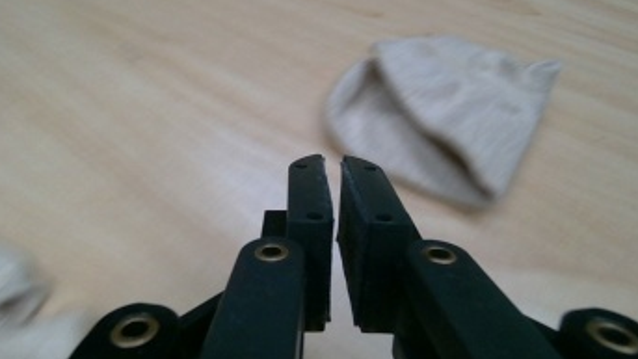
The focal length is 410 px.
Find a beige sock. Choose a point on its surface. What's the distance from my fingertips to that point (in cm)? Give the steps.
Where the fingertips would meet: pixel (330, 200), depth ~ 11.2 cm
Beige sock: pixel (434, 106), depth ~ 17.2 cm
Ahead = object depth - fingertip depth = 17.2 - 11.2 = 6.0 cm
Right of the fingertips ~ 4.9 cm
Down from the fingertips ~ -3.6 cm
Distance = sqrt(ahead**2 + right**2 + down**2) = sqrt(6.0**2 + 4.9**2 + (-3.6)**2) = 8.5 cm
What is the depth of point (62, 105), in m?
0.195
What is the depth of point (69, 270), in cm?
14.8
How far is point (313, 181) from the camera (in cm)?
8.9
